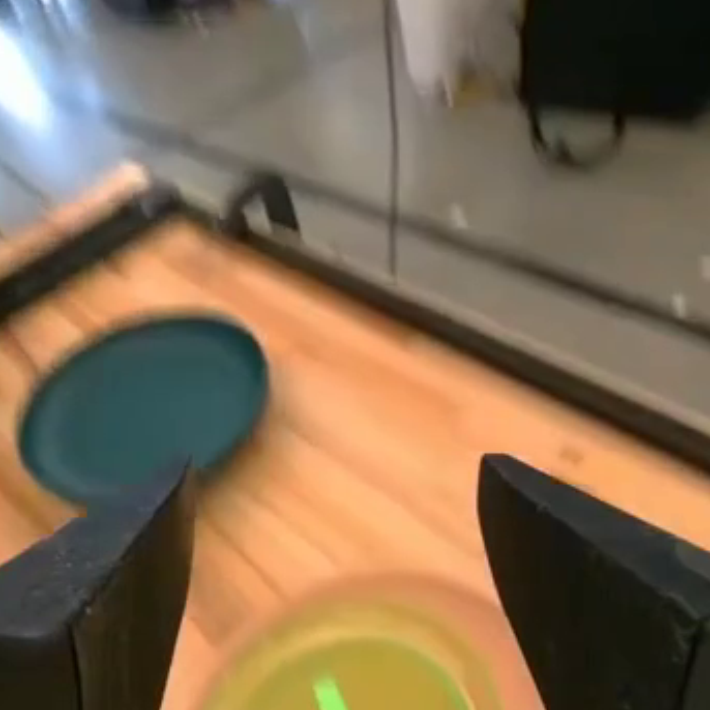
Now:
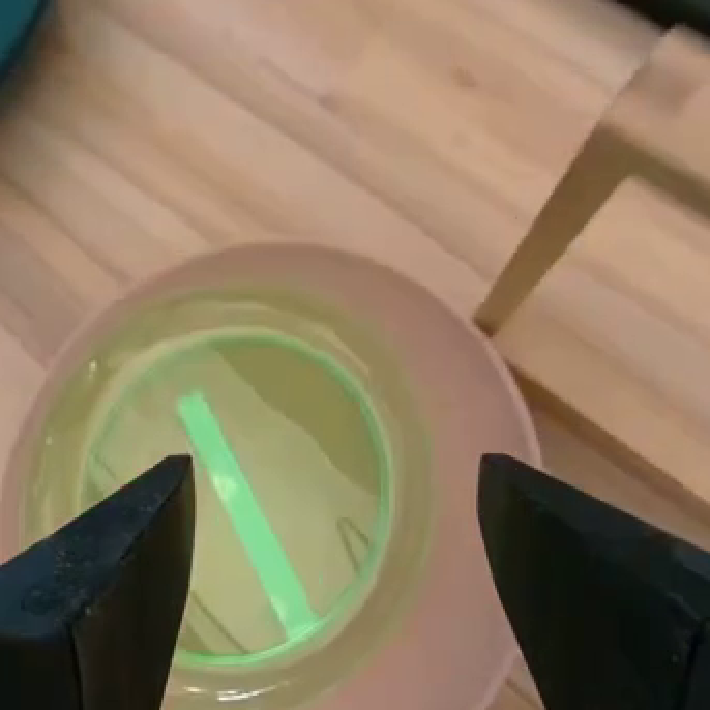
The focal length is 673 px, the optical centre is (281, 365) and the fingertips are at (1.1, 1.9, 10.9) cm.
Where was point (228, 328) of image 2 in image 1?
[355, 630]
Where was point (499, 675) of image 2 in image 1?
out of view
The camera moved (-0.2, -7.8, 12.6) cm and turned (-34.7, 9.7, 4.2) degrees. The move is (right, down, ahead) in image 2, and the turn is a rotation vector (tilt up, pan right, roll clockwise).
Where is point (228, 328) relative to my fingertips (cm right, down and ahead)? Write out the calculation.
In image 1: (355, 630)
Lens distortion: small
With the camera's turn undone = (355, 630) rotated by (34.7, -9.7, -4.2) degrees = (240, 205)
Disparity in y = 205 - 328 = -123 px
Pixels from centre = 205 - 365 = -160 px
Depth = (focal length * move down - pixels from centre * move ahead) / disparity = (673 * (-7.8) - (-160) * 12.6) / (-123) = (-5249.4 - (-2016)) / (-123) = -3233.4 / (-123) = 26.3 cm
Right of the camera = (x - centre x) * depth / focal length = (228 - 281) * 26.3 / 673 = -2.1 cm
Down from the camera = (y - centre y) * depth / focal length = (328 - 365) * 26.3 / 673 = -1.4 cm
Offset = (right, down, depth) - fingertips = (-2.1, -1.4, 26.3) - (1.1, 1.9, 10.9) = (-3.2, -3.3, 15.4) cm
If I closed now, would that point be between the fingertips? no
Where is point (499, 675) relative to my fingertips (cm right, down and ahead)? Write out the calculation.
In image 1: out of view, so can't triangulate
Depth by eye ~ 22.0 cm
Right of the camera ~ 7.2 cm
Down from the camera ~ 10.3 cm
Offset = (right, down, depth) - fingertips = (7.2, 10.3, 22.0) - (1.1, 1.9, 10.9) = (6.1, 8.4, 11.1) cm
If I closed now, would that point be between the fingertips? no
